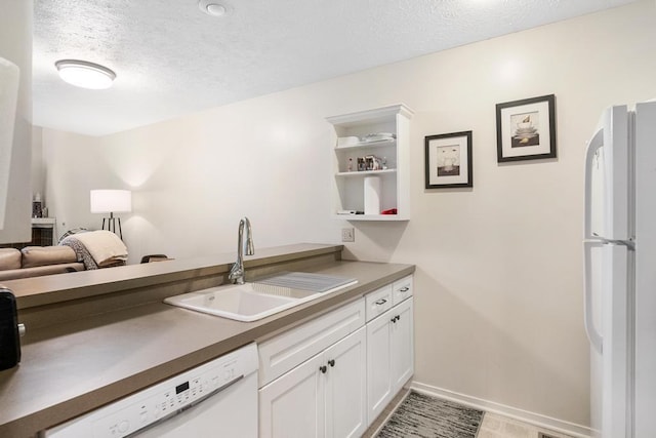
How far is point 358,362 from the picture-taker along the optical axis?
5.69 feet

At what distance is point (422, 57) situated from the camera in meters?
2.44

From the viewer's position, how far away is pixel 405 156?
7.91 feet

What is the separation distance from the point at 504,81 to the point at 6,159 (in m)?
2.44

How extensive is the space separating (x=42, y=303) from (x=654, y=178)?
2.04 metres

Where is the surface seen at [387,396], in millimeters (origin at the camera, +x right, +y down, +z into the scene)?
(364, 1078, 2035)

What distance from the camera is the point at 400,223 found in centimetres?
253

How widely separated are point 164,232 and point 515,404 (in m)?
3.86

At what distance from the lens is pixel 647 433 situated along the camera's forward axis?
105 centimetres

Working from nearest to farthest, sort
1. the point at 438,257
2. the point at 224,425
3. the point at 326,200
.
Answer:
the point at 224,425 → the point at 438,257 → the point at 326,200

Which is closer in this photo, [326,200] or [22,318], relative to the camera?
[22,318]

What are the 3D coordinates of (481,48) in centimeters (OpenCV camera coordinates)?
(102, -113, 223)

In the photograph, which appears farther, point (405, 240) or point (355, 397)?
point (405, 240)

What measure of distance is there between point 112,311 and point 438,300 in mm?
1972

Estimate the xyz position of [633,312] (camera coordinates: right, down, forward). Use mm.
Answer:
(975, 297, 1067)

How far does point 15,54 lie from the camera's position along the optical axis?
63cm

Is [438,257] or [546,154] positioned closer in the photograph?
[546,154]

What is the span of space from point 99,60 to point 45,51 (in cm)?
33

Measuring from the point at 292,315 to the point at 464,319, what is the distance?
1520 mm

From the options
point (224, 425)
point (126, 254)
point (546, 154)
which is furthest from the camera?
point (126, 254)

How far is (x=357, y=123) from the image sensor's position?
2625 mm

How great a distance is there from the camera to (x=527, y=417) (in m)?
2.08

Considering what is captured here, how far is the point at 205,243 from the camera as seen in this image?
12.1ft
